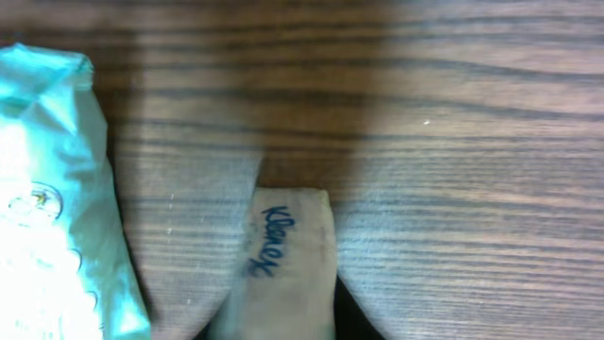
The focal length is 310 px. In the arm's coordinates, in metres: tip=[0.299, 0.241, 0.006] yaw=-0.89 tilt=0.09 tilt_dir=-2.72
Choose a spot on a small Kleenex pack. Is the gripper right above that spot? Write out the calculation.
Small Kleenex pack: at (288, 255)
Going straight down, the gripper lands at: (299, 251)
Error right in the picture ≈ -0.002 m
Error up in the picture ≈ 0.025 m
Picture right, in the arm's axes = (cos(yaw), sin(yaw)) = (cos(-0.89), sin(-0.89)) = (0.629, -0.777)
Picture up, in the arm's axes = (-sin(yaw), cos(yaw)) = (0.777, 0.629)
Move = error right * picture right + error up * picture up = -0.002 * (0.629, -0.777) + 0.025 * (0.777, 0.629) = (0.018, 0.017) m
New position = tip + move = (0.299, 0.241) + (0.018, 0.017) = (0.317, 0.258) m
Length of the move = sqrt(0.018^2 + 0.017^2) = 0.025 m
Lined up (within 0.02 m)? 0.025 >= 0.02, so no
